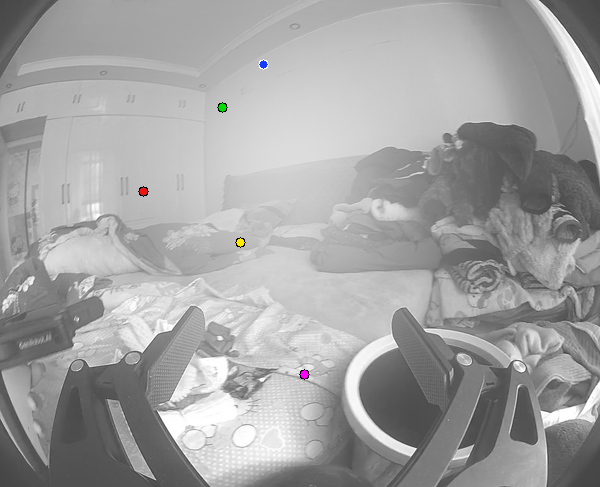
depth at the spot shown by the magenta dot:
0.3 m
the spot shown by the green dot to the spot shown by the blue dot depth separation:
0.5 m
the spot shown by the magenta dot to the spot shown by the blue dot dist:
2.9 m
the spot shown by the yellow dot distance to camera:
1.2 m
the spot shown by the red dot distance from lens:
2.3 m
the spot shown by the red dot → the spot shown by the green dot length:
1.5 m
